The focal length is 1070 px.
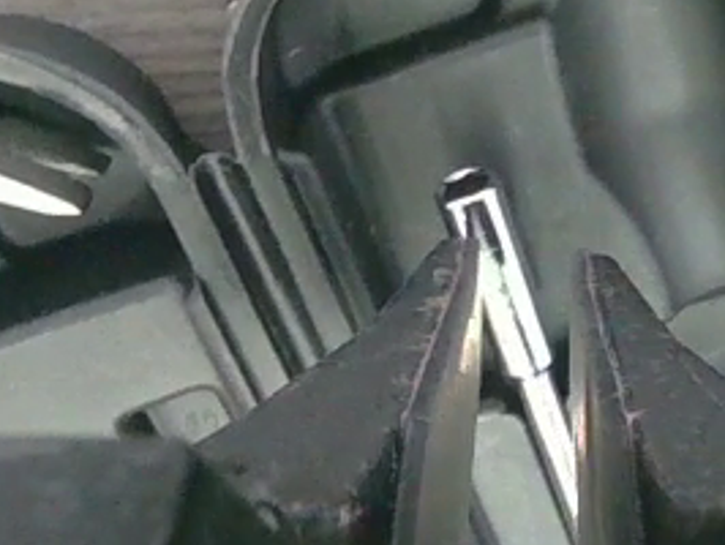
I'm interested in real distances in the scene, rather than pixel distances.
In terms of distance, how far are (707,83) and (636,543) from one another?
103 millimetres

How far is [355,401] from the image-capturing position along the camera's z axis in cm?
9.3

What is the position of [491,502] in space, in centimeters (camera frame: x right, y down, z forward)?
(2.2, 3.9, 18.6)

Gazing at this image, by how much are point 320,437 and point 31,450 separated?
0.048 meters

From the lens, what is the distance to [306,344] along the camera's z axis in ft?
0.522

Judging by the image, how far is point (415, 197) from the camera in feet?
0.512

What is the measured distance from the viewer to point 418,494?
0.085m

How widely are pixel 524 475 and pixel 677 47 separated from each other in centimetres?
7.6

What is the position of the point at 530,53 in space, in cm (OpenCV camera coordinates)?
(2.5, -3.3, 15.6)

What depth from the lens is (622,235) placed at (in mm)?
163

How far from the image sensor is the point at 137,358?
0.548ft

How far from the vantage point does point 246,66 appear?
0.136m

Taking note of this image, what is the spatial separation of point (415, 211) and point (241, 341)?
3.1 cm

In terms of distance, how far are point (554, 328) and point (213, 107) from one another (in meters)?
0.065

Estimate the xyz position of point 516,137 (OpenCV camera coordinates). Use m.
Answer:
(0.023, -0.020, 0.158)

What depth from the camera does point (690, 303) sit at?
0.173m

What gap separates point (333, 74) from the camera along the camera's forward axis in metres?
0.160
